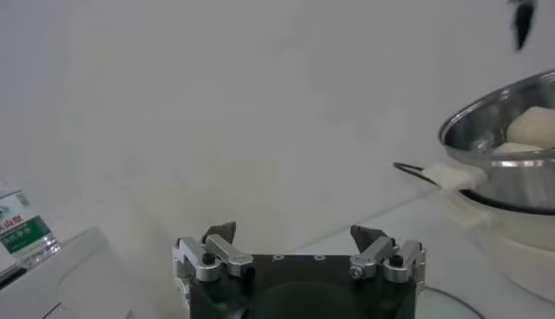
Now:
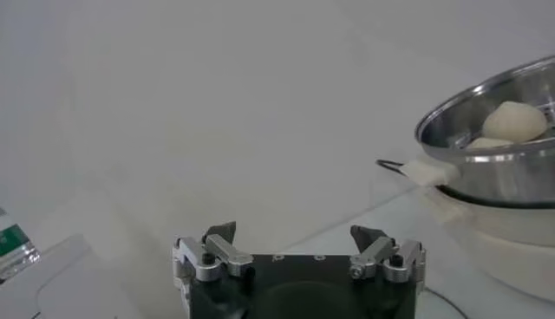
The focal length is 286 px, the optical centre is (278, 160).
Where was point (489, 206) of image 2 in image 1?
[517, 212]
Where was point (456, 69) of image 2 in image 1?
[477, 73]
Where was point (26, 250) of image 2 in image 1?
[48, 241]
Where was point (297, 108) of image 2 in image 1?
[314, 109]
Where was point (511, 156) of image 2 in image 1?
[540, 162]
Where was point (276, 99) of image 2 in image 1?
[294, 99]
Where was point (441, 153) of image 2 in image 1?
[467, 157]
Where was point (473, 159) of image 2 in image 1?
[500, 163]
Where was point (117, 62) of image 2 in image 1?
[138, 59]
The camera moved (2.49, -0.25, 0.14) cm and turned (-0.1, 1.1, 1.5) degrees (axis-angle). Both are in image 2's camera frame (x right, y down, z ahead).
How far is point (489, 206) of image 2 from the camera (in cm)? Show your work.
In image 1: (517, 212)
Lens distortion: small
Corrected for the turn = (517, 212) rotated by (0.1, -1.1, -1.5) degrees = (509, 205)
Parallax in x = 509 - 489 = 20 px
Pixels from centre = 509 - 278 = 231 px
Depth = (focal length × move right - pixels from centre × move ahead) / parallax = (286 × 2.49 - 231 × 0.14) / 20 = (712.14 - 32.34) / 20 = 679.8 / 20 = 34.0 cm
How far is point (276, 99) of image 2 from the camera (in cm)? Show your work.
In image 1: (294, 99)
Lens distortion: small
Corrected for the turn = (294, 99) rotated by (0.1, -1.1, -1.5) degrees = (287, 98)
Parallax in x = 287 - 276 = 11 px
Pixels from centre = 287 - 278 = 9 px
Depth = (focal length × move right - pixels from centre × move ahead) / parallax = (286 × 2.49 - 9 × 0.14) / 11 = (712.14 - 1.26) / 11 = 710.88 / 11 = 64.6 cm
